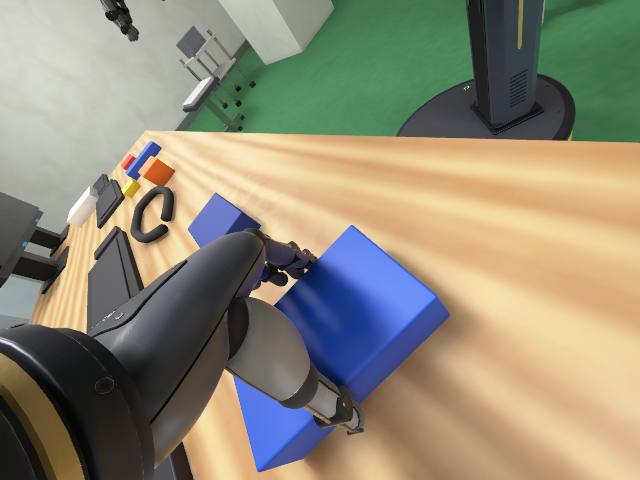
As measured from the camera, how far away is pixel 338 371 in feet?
0.513

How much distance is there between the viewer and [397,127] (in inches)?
55.80

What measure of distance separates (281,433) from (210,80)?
10.348ft

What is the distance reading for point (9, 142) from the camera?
334.4cm

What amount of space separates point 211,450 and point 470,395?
0.244 m

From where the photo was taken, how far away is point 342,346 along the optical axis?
0.533 feet

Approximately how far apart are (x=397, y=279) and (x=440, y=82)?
1.660 m

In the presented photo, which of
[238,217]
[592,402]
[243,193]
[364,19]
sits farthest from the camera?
[364,19]

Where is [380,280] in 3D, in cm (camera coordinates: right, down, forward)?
(4.2, 2.8, 16.9)

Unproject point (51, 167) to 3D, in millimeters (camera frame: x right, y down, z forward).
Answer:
(-4013, -1084, 3664)

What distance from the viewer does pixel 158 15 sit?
12.764 ft

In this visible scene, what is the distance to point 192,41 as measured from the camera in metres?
2.902

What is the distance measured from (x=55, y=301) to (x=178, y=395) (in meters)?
1.223

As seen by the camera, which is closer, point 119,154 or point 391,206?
point 391,206

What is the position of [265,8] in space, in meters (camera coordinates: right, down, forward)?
(-0.598, -2.541, 2.690)

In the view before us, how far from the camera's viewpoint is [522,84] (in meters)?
0.657

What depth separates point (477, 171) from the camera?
0.220 meters

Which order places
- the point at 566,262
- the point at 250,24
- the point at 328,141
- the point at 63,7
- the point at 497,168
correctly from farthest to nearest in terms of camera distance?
the point at 63,7 → the point at 250,24 → the point at 328,141 → the point at 497,168 → the point at 566,262

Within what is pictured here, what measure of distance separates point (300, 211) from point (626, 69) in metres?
1.392

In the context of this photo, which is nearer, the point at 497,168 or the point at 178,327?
the point at 178,327

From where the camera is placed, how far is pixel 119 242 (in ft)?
2.317

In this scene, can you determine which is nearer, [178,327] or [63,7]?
[178,327]

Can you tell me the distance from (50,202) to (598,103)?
232.52 inches
